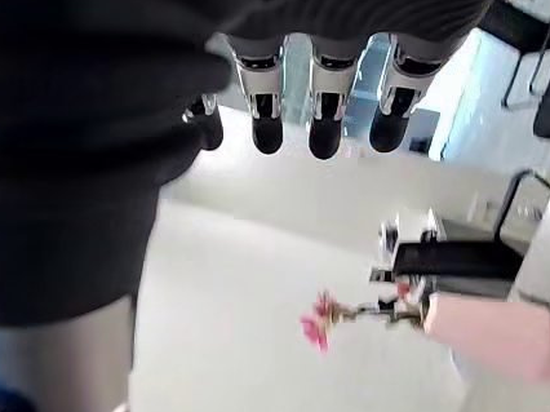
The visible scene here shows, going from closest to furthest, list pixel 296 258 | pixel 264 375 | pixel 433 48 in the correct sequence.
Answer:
1. pixel 433 48
2. pixel 264 375
3. pixel 296 258

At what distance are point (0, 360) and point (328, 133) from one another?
0.156 metres

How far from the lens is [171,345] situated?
1162 mm

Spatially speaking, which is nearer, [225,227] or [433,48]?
[433,48]

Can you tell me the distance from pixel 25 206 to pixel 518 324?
0.414 m

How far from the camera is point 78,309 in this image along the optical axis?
0.061 meters

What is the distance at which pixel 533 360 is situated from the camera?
35.2cm

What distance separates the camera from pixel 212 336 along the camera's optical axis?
1.226m

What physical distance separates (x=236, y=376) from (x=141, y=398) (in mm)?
261

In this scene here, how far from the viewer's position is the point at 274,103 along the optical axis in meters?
0.170

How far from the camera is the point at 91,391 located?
68 mm

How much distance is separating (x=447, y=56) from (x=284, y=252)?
1.676 metres

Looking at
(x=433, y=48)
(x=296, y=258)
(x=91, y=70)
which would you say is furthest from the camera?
(x=296, y=258)

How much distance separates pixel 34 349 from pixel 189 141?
0.041 metres

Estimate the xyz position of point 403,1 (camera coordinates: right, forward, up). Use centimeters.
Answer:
(2.5, 7.8, 4.0)

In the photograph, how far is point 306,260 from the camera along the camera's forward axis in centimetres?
174.4

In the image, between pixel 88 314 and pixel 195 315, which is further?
pixel 195 315

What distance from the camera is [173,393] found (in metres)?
1.018

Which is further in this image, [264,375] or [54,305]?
[264,375]

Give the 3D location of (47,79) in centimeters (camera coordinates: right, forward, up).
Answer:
(-2.6, 4.5, 1.5)

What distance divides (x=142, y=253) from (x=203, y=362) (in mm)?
1164

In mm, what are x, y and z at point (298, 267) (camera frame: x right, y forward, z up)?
(99, 1675, -267)

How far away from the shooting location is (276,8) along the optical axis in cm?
8.0
